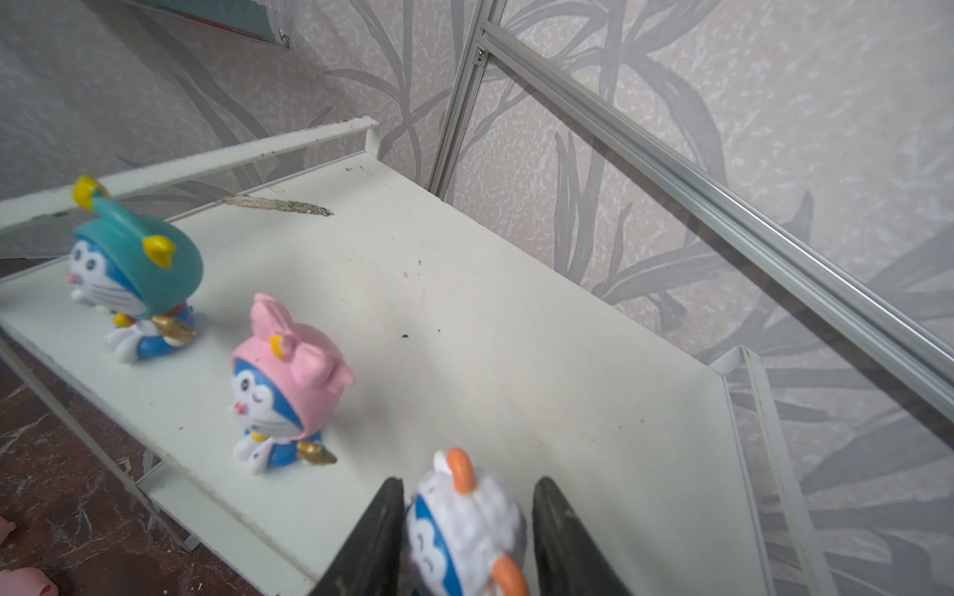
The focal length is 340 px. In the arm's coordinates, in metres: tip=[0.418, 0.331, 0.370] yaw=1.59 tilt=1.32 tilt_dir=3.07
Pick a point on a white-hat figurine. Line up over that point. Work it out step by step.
White-hat figurine: at (465, 532)
Going straight down, the gripper lands at: (461, 492)
Error right in the image ~ -0.005 m
Error up in the image ~ -0.014 m
Image right, in the arm's axes = (cos(yaw), sin(yaw)) = (cos(1.59), sin(1.59)) = (-0.019, 1.000)
Image up, in the arm's axes = (-sin(yaw), cos(yaw)) = (-1.000, -0.019)
Move = error right * image right + error up * image up = -0.005 * (-0.019, 1.000) + (-0.014) * (-1.000, -0.019) = (0.014, -0.005) m
Goal = tip + move = (0.418, 0.331) + (0.014, -0.005) = (0.432, 0.326) m
Length of the move = sqrt(0.014**2 + (-0.005)**2) = 0.015 m
Lined up before the move (within 0.02 m)? 0.015 < 0.02, so yes
